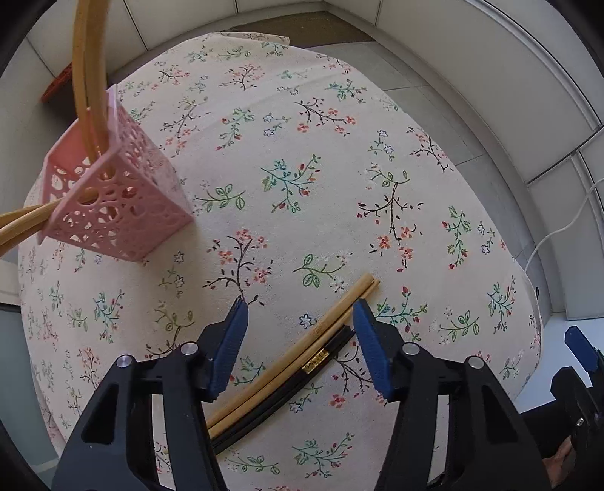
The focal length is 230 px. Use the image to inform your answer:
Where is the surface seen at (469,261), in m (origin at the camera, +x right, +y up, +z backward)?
(0.141, -0.012, -0.160)

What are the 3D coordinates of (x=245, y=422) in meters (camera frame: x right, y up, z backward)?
(-0.041, -0.126, -0.130)

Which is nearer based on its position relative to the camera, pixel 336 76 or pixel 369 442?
pixel 369 442

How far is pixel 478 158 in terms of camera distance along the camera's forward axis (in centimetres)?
49.5

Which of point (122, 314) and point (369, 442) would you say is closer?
point (369, 442)

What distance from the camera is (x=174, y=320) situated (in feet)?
0.492

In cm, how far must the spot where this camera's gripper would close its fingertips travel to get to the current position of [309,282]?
2.9

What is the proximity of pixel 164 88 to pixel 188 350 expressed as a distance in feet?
0.980

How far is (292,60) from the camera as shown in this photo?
0.215 meters

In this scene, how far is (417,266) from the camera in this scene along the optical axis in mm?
160

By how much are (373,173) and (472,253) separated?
111 millimetres

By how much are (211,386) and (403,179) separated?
7.49 inches

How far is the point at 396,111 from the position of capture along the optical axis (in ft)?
0.632

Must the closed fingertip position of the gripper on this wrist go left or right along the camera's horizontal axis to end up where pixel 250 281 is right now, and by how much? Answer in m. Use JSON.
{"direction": "left", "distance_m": 0.036}

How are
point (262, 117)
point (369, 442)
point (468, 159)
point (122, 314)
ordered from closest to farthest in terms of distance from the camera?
point (369, 442) → point (122, 314) → point (262, 117) → point (468, 159)

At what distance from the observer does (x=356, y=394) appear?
13.9cm

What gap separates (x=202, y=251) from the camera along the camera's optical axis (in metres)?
0.162

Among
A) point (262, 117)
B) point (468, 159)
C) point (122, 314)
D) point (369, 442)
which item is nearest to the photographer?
point (369, 442)

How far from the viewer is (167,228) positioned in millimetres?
152

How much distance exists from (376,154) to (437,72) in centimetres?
65.5

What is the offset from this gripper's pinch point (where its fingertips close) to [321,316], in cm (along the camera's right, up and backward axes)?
(1.3, -1.1, -1.8)

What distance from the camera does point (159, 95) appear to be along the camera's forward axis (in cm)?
19.9

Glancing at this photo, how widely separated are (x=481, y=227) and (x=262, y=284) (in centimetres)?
19.6

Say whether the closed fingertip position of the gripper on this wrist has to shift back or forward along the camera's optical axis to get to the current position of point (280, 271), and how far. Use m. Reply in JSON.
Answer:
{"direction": "forward", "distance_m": 0.028}

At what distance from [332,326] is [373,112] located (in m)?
0.195

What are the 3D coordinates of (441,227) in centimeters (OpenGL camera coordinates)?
(11.4, 1.6, -16.6)

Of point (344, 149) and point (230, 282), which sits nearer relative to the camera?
point (230, 282)
